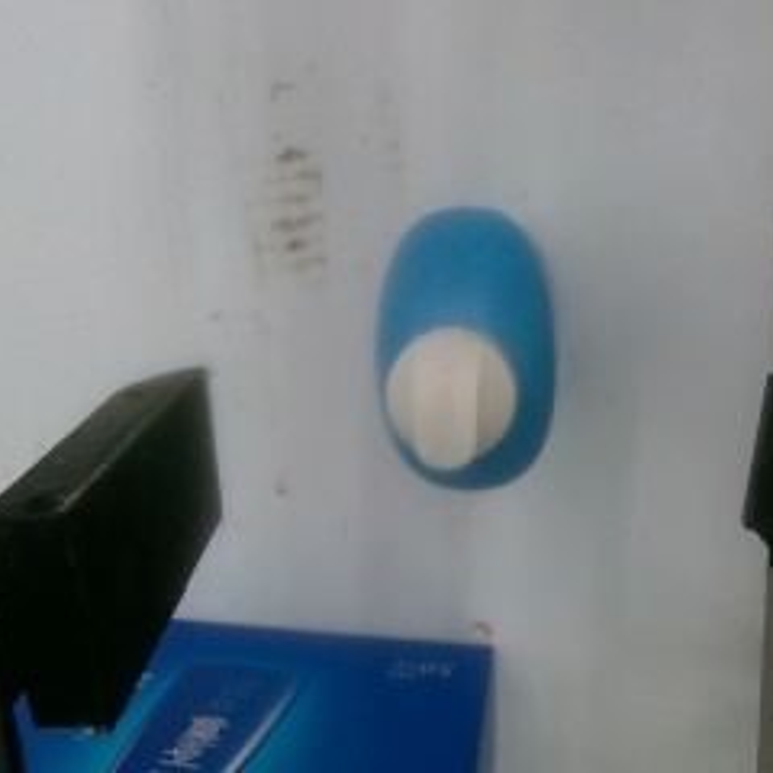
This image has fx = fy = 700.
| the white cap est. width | 3 cm |
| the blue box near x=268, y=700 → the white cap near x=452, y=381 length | 25 cm |
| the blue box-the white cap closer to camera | the white cap |
